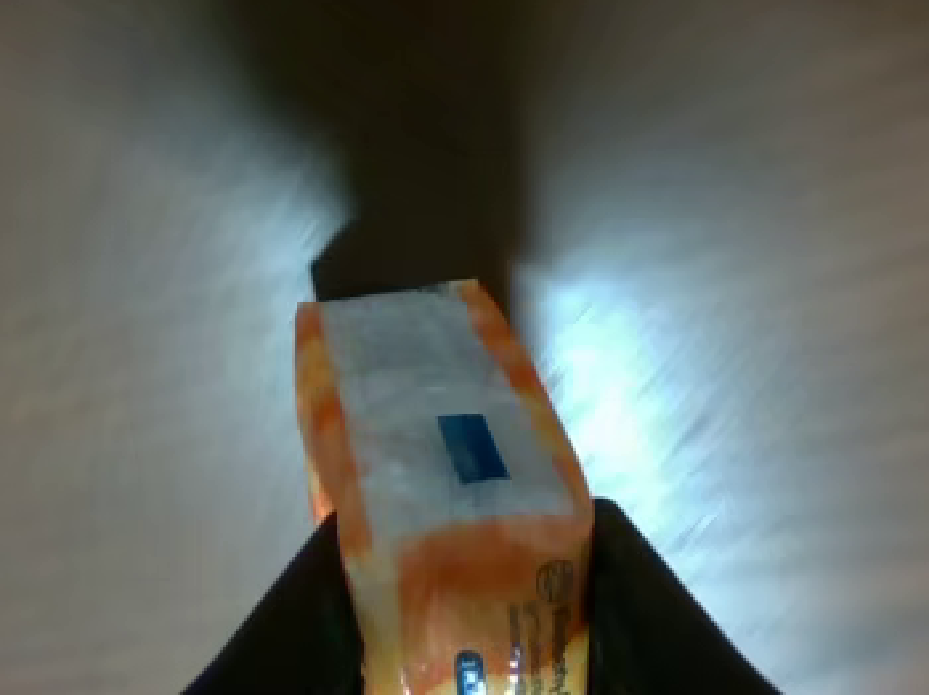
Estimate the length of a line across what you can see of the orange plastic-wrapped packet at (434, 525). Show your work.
True size ~ 2.2 cm
Edges: (341, 541), (587, 501)
Size in the image = sqrt((587 - 341)**2 + (541 - 501)**2) = 249 px
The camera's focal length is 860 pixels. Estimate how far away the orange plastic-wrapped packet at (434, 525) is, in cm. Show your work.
Distance from the camera = focal length * true size / size in the image = 860 * 2.2 / 249 = 7.6 cm
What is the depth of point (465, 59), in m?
0.106
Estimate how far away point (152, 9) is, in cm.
10.4
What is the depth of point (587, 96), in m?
0.108
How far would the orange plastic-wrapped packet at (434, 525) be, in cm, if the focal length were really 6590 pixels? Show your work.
Distance from the camera = focal length * true size / size in the image = 6590 * 2.2 / 249 = 58.2 cm
